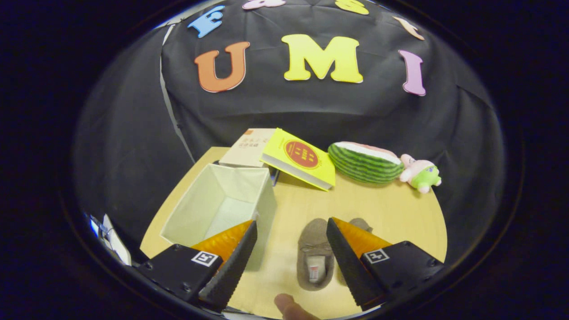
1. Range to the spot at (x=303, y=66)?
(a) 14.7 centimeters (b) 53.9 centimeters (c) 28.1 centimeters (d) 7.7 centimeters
b
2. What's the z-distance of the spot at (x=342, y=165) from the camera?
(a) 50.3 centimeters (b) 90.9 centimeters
a
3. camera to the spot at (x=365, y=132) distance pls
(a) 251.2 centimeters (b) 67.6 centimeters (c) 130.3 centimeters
b
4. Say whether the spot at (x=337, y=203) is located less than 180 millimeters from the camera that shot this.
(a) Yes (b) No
b
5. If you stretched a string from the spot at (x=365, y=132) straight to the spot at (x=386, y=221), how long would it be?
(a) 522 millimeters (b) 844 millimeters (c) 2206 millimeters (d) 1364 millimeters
a
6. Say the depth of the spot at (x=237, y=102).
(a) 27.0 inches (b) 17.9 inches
a
